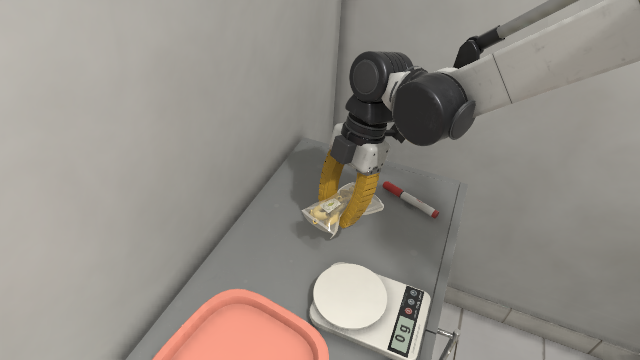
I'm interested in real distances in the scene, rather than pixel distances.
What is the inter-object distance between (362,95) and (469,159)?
70.9 centimetres

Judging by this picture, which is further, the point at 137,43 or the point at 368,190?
the point at 368,190

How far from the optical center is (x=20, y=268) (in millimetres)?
397

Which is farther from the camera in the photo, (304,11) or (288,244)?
(304,11)

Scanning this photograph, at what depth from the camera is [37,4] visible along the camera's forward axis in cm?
34.0

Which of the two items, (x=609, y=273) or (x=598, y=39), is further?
(x=609, y=273)

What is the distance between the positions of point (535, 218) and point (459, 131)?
863 millimetres

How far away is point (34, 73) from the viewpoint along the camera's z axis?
0.354 metres

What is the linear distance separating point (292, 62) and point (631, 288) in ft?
4.014

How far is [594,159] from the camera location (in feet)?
3.345

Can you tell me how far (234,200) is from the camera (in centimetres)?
78.9

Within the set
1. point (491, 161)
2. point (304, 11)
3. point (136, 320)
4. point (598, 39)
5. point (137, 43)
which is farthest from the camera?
point (491, 161)

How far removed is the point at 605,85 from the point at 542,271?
66.0 centimetres

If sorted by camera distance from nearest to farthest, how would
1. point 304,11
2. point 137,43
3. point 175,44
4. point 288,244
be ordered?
1. point 137,43
2. point 175,44
3. point 288,244
4. point 304,11

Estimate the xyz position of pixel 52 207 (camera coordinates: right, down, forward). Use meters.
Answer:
(-0.278, 0.029, 0.411)

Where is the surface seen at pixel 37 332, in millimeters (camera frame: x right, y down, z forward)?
(-313, 169, 438)

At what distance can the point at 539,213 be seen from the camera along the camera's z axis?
117.9cm

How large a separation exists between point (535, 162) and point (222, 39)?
0.902m

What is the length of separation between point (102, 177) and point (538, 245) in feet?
4.098

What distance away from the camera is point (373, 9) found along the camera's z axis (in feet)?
3.314

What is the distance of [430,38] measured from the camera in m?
0.998

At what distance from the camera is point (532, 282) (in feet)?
4.440

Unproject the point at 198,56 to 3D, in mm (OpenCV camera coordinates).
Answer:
(-172, -174, 559)
